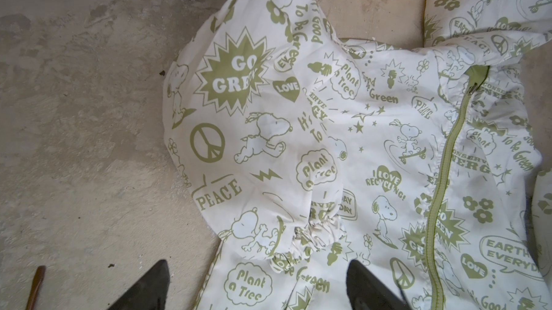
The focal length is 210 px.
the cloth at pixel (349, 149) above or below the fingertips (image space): Above
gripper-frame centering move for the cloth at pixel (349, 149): Right by 118 mm / down by 23 mm
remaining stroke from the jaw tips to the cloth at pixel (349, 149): 176 mm
